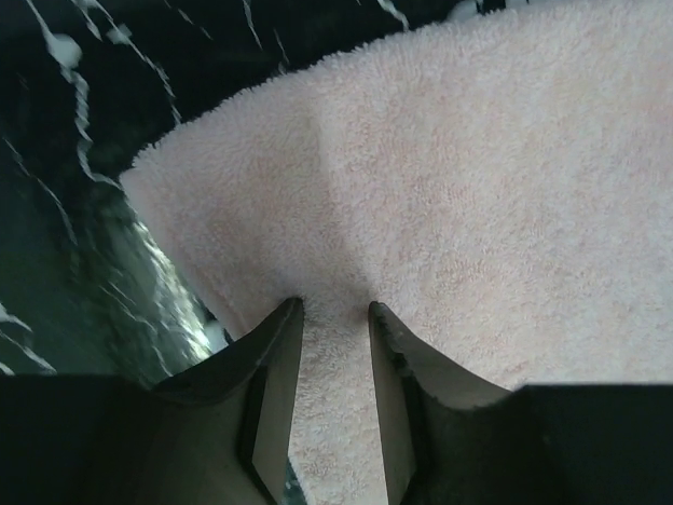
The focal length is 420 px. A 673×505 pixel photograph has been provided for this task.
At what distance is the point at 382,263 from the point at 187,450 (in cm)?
11.4

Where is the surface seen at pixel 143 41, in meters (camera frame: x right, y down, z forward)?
(-0.053, -0.058, 0.114)

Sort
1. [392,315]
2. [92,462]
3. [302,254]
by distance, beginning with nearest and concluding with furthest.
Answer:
[92,462] → [392,315] → [302,254]

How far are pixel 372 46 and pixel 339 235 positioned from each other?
61mm

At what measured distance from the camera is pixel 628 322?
18.9cm

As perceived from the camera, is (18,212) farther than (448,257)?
No

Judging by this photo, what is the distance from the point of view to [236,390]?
6.8cm

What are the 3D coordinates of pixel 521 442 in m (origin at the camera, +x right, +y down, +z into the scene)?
(0.015, 0.015, 0.033)

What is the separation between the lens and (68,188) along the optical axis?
12.3 centimetres

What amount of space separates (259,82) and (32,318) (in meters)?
0.104

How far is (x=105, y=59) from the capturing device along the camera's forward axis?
11.4cm

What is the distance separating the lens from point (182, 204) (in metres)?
0.132

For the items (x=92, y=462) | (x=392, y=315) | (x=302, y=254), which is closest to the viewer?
(x=92, y=462)

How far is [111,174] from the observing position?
0.407 ft

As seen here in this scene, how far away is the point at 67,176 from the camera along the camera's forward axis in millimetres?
122

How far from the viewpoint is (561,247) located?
16.8 centimetres

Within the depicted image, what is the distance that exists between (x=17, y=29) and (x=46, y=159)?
0.107ft

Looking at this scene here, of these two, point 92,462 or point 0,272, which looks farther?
point 0,272

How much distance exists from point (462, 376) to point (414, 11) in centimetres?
10.8

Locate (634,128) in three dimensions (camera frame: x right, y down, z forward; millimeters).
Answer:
(113, -47, 157)

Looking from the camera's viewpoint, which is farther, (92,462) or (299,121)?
(299,121)

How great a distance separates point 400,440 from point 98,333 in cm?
11.7

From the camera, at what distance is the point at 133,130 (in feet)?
0.398
